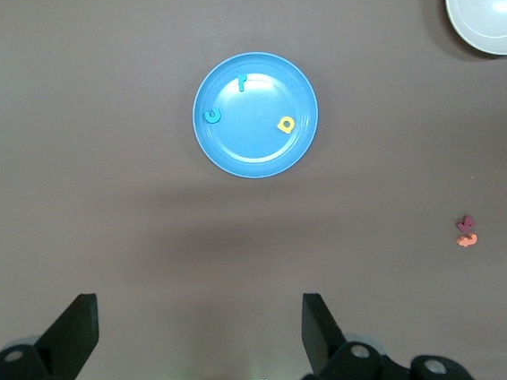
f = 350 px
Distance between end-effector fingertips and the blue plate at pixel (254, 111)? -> 0.436 m
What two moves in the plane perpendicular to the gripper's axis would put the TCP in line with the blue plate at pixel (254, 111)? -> 0.061 m to the right, 0.121 m up
